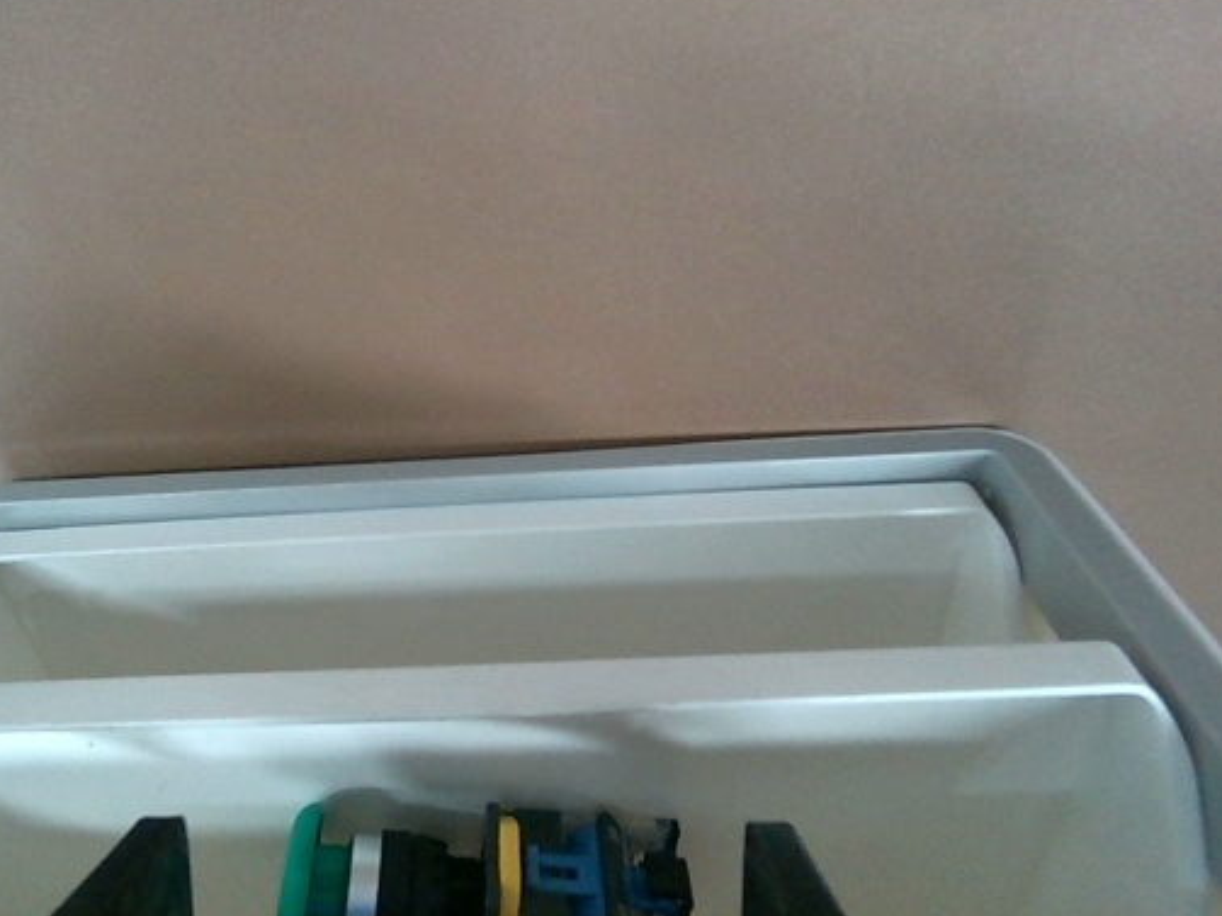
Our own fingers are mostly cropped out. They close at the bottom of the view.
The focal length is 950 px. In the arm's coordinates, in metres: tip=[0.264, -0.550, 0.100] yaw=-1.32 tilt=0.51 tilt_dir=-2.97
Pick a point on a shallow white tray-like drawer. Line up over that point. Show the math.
Shallow white tray-like drawer: pixel (472, 691)
Where the gripper would land: (475, 781)
Gap right in the picture ≈ 0.000 m
Gap up in the picture ≈ 0.021 m
Picture right, in the arm's axes = (cos(yaw), sin(yaw)) = (cos(-1.32), sin(-1.32)) = (0.248, -0.969)
Picture up, in the arm's axes = (-sin(yaw), cos(yaw)) = (0.969, 0.248)
Move = gap right * picture right + gap up * picture up = 0.000 * (0.248, -0.969) + 0.021 * (0.969, 0.248) = (0.020, 0.005) m
New position = tip + move = (0.264, -0.550) + (0.020, 0.005) = (0.284, -0.545) m
Distance to move = sqrt(0.020^2 + 0.005^2) = 0.021 m
Already lined up (within 0.02 m)? 0.021 >= 0.02, so no
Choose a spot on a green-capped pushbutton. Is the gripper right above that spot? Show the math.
Green-capped pushbutton: pixel (399, 909)
Where the gripper would land: (475, 781)
Gap right in the picture ≈ -0.014 m
Gap up in the picture ≈ -0.014 m
Picture right, in the arm's axes = (cos(yaw), sin(yaw)) = (cos(-1.32), sin(-1.32)) = (0.248, -0.969)
Picture up, in the arm's axes = (-sin(yaw), cos(yaw)) = (0.969, 0.248)
Move = gap right * picture right + gap up * picture up = -0.014 * (0.248, -0.969) + (-0.014) * (0.969, 0.248) = (-0.017, 0.010) m
New position = tip + move = (0.264, -0.550) + (-0.017, 0.010) = (0.247, -0.540) m
Distance to move = sqrt((-0.017)^2 + 0.010^2) = 0.01972 m
Lined up (within 0.02 m)? 0.01972 < 0.02, so yes
